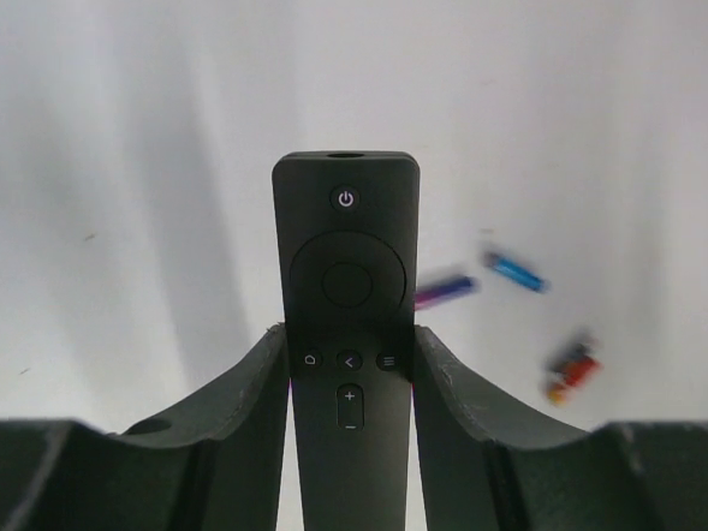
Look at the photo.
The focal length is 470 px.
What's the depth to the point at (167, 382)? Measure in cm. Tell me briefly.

The range from the camera to the point at (167, 382) is 24.5 centimeters.

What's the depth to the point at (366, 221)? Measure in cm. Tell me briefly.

The range from the camera to the point at (366, 221) is 12.6 centimeters.

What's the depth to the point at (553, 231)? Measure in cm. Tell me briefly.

The range from the camera to the point at (553, 231) is 30.2 centimeters.

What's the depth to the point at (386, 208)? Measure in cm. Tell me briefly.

The range from the camera to the point at (386, 208) is 12.5 centimeters.

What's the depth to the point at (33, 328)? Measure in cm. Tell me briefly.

The range from the camera to the point at (33, 328) is 22.1 centimeters.

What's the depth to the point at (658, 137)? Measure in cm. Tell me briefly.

The range from the camera to the point at (658, 137) is 31.3 centimeters.

